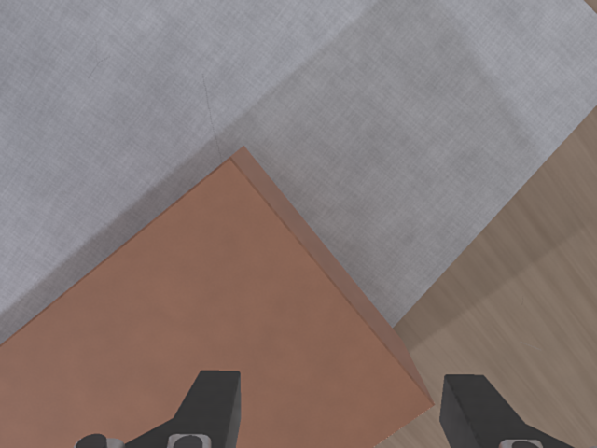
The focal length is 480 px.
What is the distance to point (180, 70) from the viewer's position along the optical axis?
0.735ft

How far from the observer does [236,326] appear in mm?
190

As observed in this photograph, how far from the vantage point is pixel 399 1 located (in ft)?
0.72

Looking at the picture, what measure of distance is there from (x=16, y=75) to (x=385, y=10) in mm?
174

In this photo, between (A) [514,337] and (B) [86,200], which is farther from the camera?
(A) [514,337]

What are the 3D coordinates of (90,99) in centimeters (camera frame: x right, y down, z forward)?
(-9.8, -5.9, 22.6)

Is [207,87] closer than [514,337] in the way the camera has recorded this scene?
Yes

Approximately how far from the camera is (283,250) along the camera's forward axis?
18.3cm

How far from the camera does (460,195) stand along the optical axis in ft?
0.79

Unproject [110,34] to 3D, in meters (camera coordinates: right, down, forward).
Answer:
(-0.086, -0.087, 0.220)

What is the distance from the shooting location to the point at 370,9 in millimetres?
220

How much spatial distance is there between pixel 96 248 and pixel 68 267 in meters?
0.02

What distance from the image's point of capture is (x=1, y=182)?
23.4 centimetres

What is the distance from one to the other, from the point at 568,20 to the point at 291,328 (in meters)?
0.19

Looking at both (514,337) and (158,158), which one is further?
(514,337)

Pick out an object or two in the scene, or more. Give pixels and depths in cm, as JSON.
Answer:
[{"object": "box", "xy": [213, 313], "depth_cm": 18.8}]

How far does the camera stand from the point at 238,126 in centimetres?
23.1

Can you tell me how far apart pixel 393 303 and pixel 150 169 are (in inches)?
5.60
